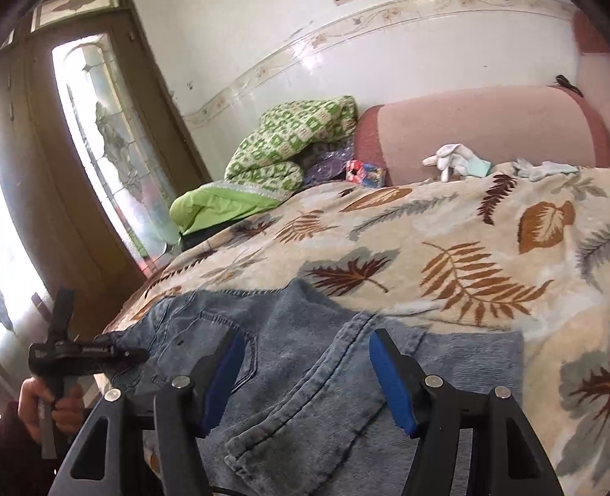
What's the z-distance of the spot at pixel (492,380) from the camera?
11.1 centimeters
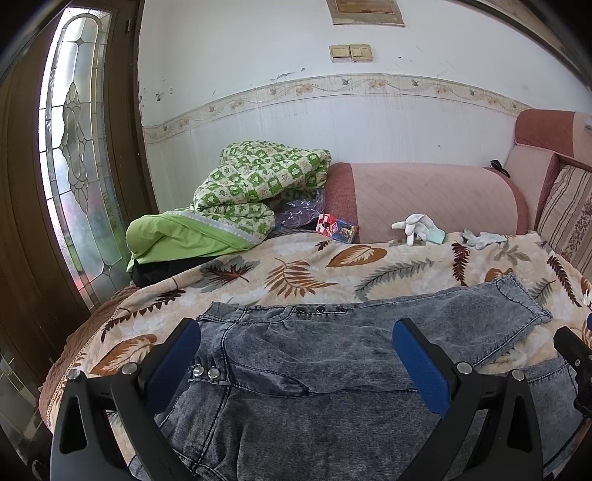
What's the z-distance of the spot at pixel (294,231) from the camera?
67.0 centimeters
